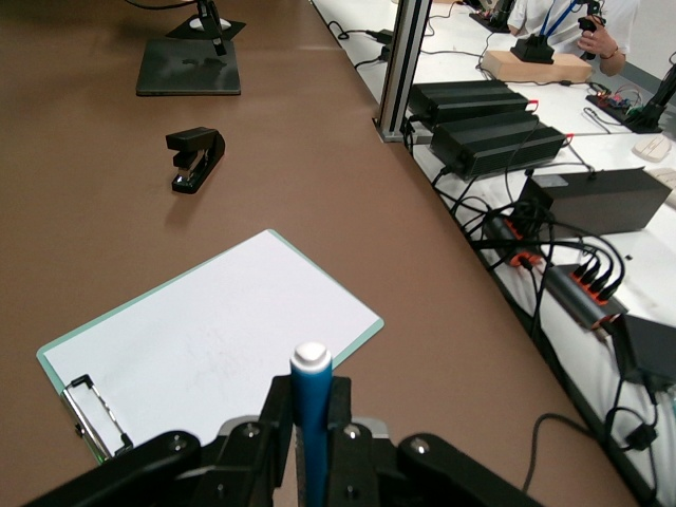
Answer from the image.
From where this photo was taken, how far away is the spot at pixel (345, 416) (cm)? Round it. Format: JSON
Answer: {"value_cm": 13}
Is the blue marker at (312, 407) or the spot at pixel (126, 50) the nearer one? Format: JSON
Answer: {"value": "blue marker at (312, 407)"}
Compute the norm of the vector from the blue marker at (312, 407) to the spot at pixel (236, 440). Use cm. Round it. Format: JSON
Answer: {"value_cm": 3}
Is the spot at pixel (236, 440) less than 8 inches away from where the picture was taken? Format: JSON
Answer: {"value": true}
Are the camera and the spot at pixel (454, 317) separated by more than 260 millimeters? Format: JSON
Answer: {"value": true}
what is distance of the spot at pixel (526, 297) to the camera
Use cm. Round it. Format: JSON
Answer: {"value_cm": 57}
